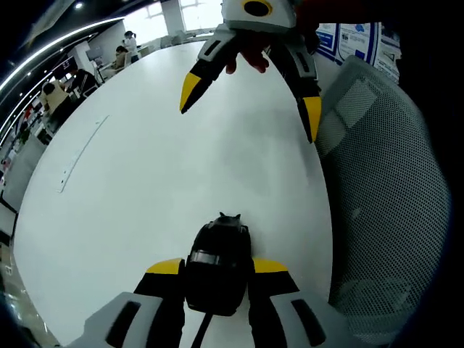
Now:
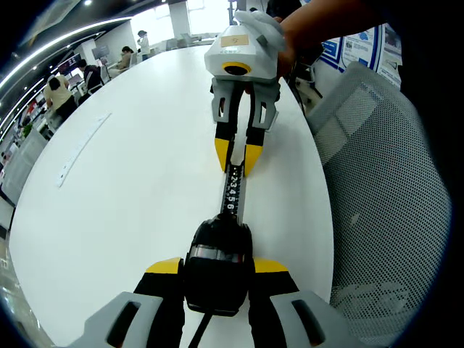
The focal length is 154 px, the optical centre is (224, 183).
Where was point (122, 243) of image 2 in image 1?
[125, 244]
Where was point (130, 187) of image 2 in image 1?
[130, 188]
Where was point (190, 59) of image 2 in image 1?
[185, 56]
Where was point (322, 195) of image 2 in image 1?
[321, 190]
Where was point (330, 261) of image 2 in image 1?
[329, 256]
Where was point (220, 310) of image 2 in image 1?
moved
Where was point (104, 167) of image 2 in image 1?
[104, 168]
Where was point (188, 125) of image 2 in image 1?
[185, 123]
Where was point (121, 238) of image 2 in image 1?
[123, 239]
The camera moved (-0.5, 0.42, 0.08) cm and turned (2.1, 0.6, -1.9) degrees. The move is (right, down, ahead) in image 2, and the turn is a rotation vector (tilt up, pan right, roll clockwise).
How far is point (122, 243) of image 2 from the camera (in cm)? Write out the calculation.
Match in image 1: (125, 244)
Lens distortion: too large to triangulate
Estimated depth ≈ 17.6 cm
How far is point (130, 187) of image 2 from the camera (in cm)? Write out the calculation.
Match in image 1: (130, 188)
Lens distortion: too large to triangulate
Estimated depth ≈ 22.5 cm
